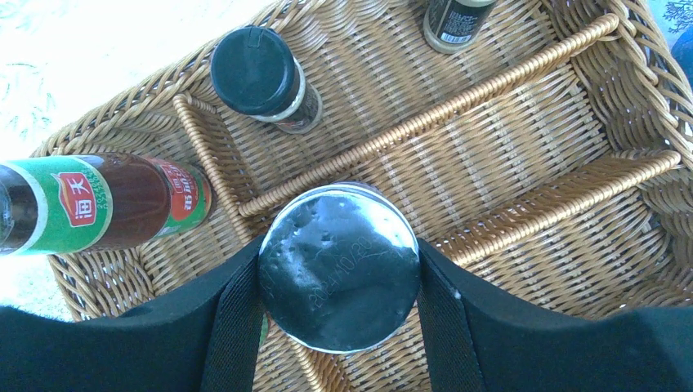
What depth does the camera see the spot at pixel x=138, y=89 at in mm? A rough figure will do. Leave out the unit.
221
What's the camera depth reading for the spot at pixel x=510, y=33 in mm? A rough figure will do. Leave out the unit.
255
Say the depth of the spot at pixel x=60, y=80. [mm] A rough figure will do. Leave out the unit.
294
The spot at pixel x=429, y=293: less than 50 mm from camera?
no
Are the camera and the spot at pixel x=383, y=280 separated by more than 150 mm?
no
Tell me the distance from the viewpoint to the spot at pixel x=166, y=203. [mm] A rough figure will do. Leave out the unit.
196
Checking: how far is the spot at pixel x=347, y=122 from my camera right now in mm? A rough figure will do. Leave out the unit.
269
